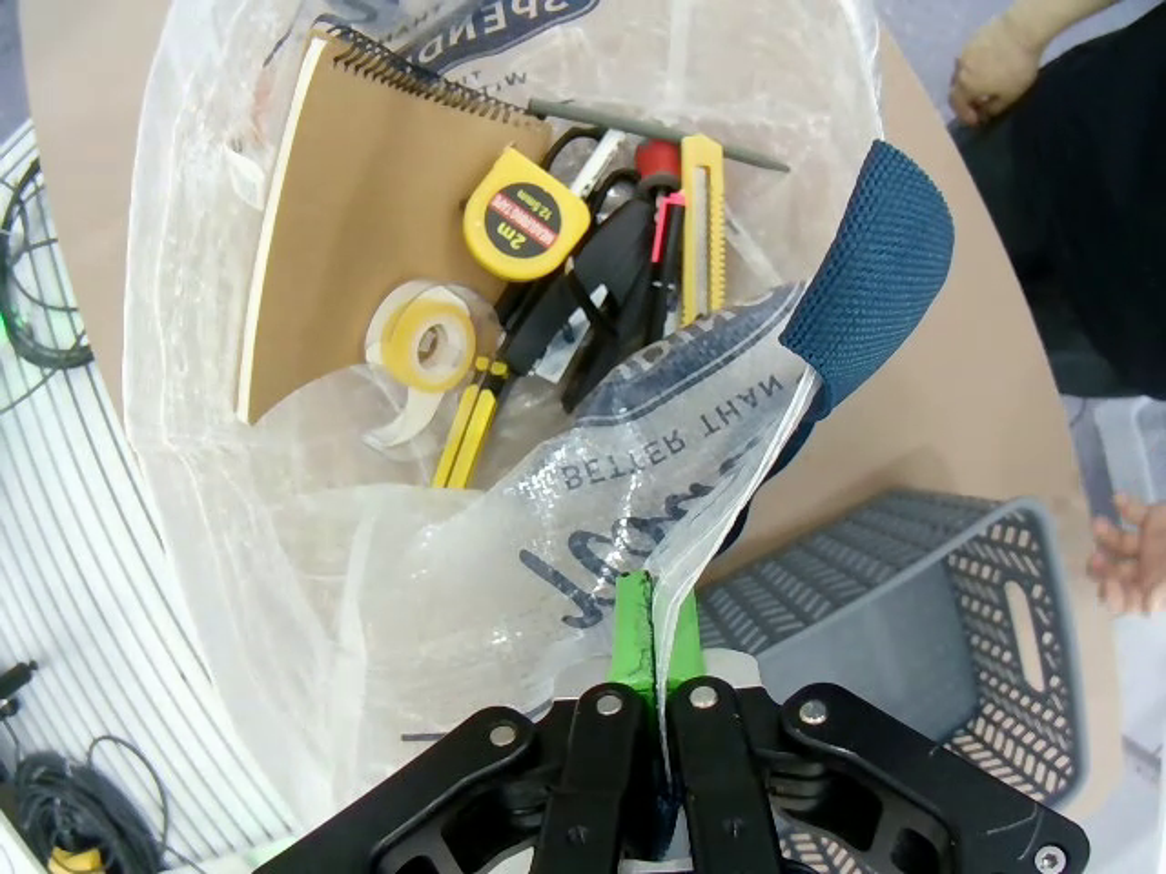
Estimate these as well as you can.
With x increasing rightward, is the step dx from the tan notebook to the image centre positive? yes
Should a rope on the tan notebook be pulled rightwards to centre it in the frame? yes
